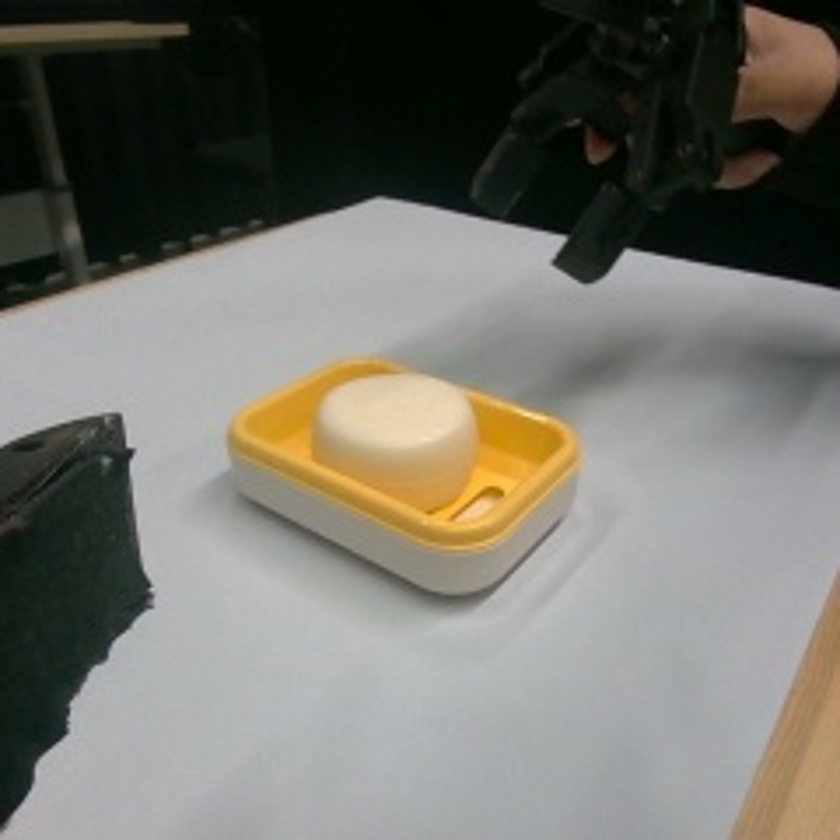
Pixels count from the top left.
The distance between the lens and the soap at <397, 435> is 28.6 centimetres.
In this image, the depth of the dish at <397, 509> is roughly 26.5 centimetres.
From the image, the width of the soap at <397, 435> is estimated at 6.6 centimetres.
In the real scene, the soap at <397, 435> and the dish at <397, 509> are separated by 3.3 centimetres, point to point.
